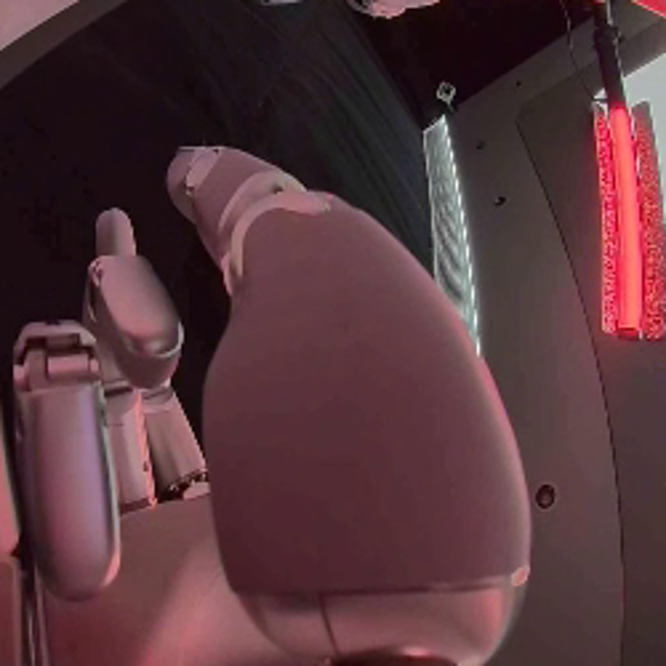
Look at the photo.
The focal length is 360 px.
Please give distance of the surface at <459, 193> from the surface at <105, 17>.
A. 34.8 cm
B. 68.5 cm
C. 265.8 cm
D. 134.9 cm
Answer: C. 265.8 cm
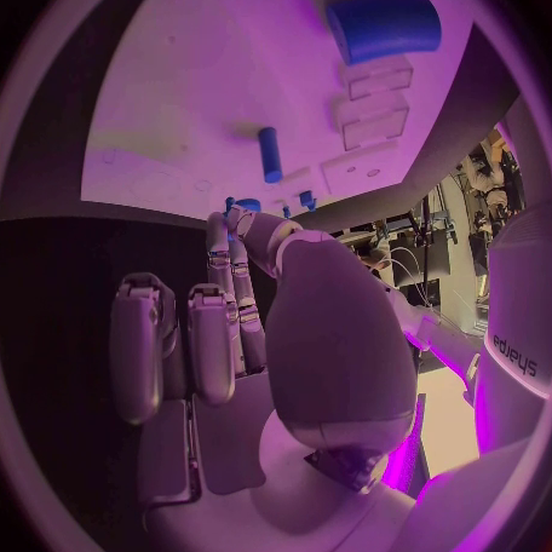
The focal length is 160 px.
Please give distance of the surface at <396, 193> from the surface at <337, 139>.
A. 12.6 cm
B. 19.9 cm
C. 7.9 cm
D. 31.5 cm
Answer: D. 31.5 cm
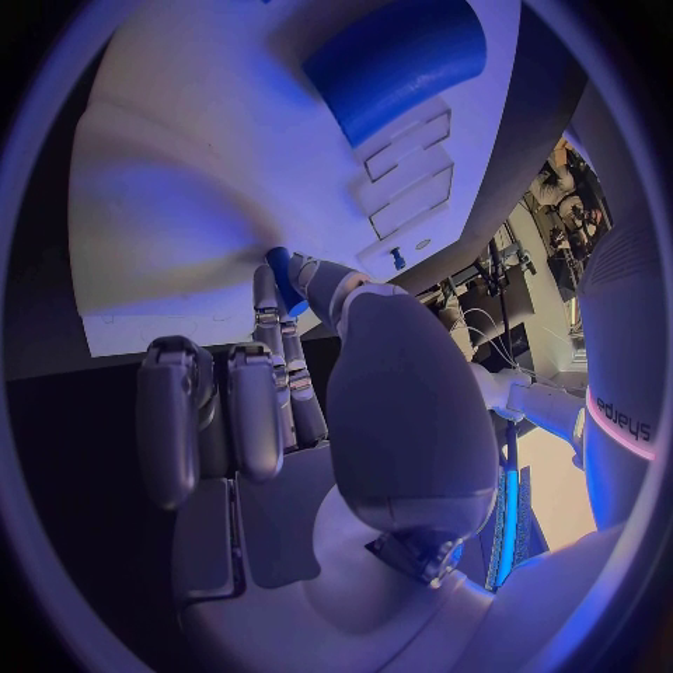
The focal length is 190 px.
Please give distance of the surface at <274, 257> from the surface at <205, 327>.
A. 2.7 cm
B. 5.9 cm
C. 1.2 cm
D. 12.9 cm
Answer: D. 12.9 cm
